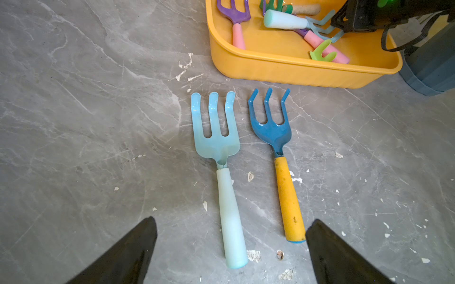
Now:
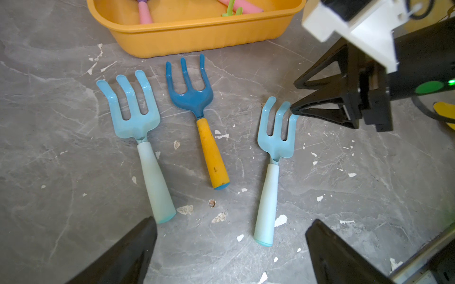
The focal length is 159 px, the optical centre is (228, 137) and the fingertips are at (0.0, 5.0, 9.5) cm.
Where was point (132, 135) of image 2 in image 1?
[211, 156]
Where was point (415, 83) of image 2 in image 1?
out of view
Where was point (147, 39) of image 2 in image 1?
[247, 64]
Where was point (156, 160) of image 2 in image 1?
[233, 192]
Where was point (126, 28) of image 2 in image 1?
[236, 50]
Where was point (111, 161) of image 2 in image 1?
[185, 178]
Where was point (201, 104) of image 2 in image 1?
[279, 139]
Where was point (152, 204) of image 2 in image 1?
[227, 244]
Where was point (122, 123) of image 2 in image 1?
[203, 140]
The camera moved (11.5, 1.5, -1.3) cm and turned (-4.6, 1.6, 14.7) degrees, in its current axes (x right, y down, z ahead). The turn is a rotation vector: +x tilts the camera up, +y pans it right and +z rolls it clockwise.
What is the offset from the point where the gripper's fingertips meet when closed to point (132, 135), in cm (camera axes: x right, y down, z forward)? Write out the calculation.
Match in image 1: (211, 156)
Lens distortion: small
With the camera's turn undone = (211, 156) rotated by (4.6, -1.6, -14.7) degrees = (210, 148)
Parallax in x = 210 - 132 = 78 px
Pixels from centre = 210 - 228 = -18 px
Depth = (focal length * move right - pixels from centre * move ahead) / parallax = (159 * 11.5 - (-18) * (-1.3)) / 78 = (1828.5 - 23.4) / 78 = 1805.1 / 78 = 23.1 cm
Right of the camera = (x - centre x) * depth / focal length = (132 - 228) * 23.1 / 159 = -13.9 cm
Down from the camera = (y - centre y) * depth / focal length = (135 - 137) * 23.1 / 159 = -0.3 cm
From the fingertips = (right, down, depth) - fingertips = (-13.9, -0.3, 23.1) - (0.0, 5.0, 9.5) = (-13.9, -5.3, 13.6) cm
Between the fingers? no
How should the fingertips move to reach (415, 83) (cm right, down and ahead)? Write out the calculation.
Match in image 1: out of view, so can't triangulate
Estimated depth ~ 13.3 cm
Right of the camera ~ 15.7 cm
Down from the camera ~ -4.2 cm
From the fingertips = (right, down, depth) - fingertips = (15.7, -4.2, 13.3) - (0.0, 5.0, 9.5) = (15.7, -9.2, 3.8) cm
Between the fingers? no
